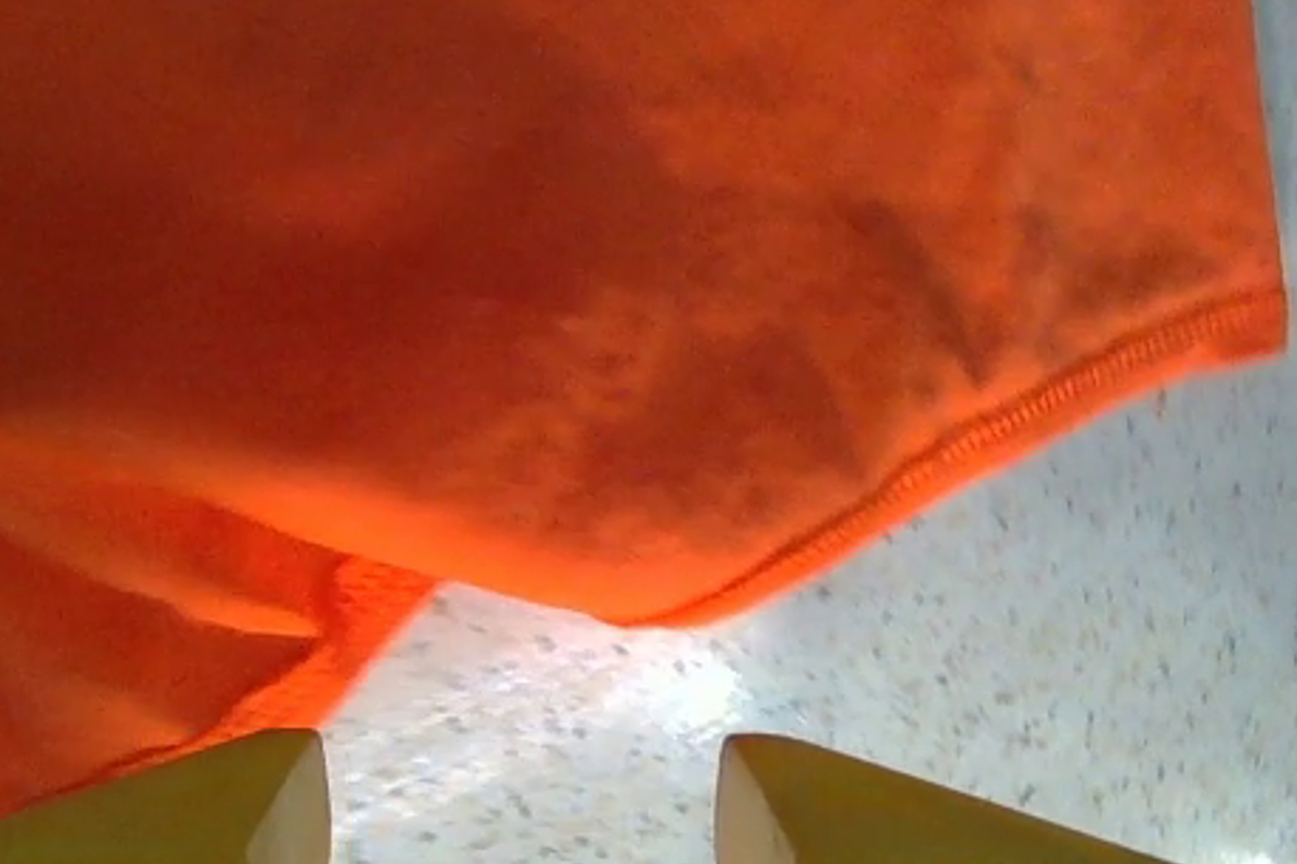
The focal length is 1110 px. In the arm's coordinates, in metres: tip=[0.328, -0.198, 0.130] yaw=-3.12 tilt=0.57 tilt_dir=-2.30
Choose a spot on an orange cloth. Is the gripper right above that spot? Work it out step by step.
Orange cloth: pixel (216, 174)
Going straight down, the gripper lands at: (279, 552)
Gap right in the picture ~ -0.010 m
Gap up in the picture ~ 0.063 m
Picture right, in the arm's axes = (cos(yaw), sin(yaw)) = (cos(-3.12), sin(-3.12)) = (-1.000, -0.022)
Picture up, in the arm's axes = (-sin(yaw), cos(yaw)) = (0.022, -1.000)
Move = gap right * picture right + gap up * picture up = -0.010 * (-1.000, -0.022) + 0.063 * (0.022, -1.000) = (0.011, -0.063) m
Goal = tip + move = (0.328, -0.198) + (0.011, -0.063) = (0.339, -0.261) m
Length of the move = sqrt(0.011**2 + (-0.063)**2) = 0.064 m
Lined up (within 0.02 m)? 0.064 >= 0.02, so no
